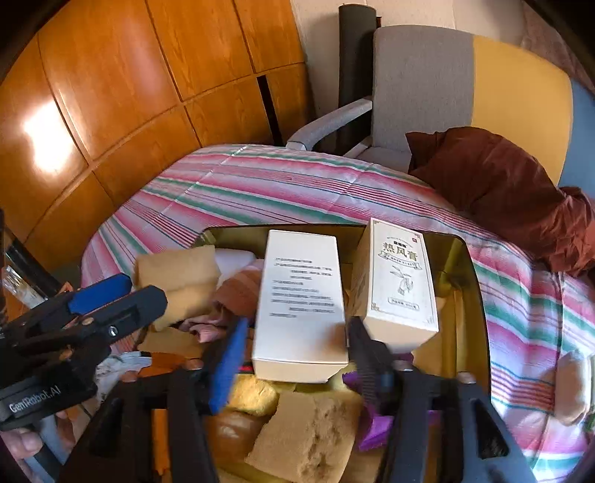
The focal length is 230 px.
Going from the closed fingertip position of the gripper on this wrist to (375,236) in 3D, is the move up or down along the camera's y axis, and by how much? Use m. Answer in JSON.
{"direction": "up", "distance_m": 0.053}

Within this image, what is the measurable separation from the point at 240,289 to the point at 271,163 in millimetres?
320

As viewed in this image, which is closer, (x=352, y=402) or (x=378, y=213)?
(x=352, y=402)

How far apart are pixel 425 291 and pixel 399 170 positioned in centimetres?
65.9

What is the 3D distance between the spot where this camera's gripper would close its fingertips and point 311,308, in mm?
12

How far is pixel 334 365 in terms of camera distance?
110 millimetres

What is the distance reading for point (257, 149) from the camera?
493mm

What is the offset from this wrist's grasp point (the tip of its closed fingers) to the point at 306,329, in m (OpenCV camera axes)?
(0.004, 0.001, -0.011)

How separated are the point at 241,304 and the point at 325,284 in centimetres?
7.7

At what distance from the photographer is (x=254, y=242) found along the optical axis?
245mm

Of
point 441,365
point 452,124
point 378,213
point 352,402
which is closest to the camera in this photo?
point 352,402

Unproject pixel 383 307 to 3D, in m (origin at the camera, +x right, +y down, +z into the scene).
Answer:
(0.050, 0.028, 0.124)

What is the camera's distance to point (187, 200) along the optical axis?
0.411 meters

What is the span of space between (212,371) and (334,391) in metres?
0.099

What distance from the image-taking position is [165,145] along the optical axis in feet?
2.124

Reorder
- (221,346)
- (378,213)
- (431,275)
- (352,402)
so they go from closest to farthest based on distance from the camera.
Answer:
(221,346) < (352,402) < (431,275) < (378,213)

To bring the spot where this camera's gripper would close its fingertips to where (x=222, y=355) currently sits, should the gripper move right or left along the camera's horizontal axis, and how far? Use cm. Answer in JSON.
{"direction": "left", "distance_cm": 3.2}

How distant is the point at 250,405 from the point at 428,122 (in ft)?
2.907

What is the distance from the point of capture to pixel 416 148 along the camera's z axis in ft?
1.436

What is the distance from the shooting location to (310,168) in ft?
1.243

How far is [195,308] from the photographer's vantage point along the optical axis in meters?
0.184

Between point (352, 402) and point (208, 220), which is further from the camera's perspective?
point (208, 220)

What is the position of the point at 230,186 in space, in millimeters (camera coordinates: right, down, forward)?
(-125, -136, 401)

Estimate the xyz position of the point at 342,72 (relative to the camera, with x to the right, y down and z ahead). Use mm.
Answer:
(197, -801, 721)

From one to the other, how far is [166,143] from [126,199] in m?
0.244

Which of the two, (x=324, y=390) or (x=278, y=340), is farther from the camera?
(x=324, y=390)

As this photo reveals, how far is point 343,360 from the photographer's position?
11.0 cm
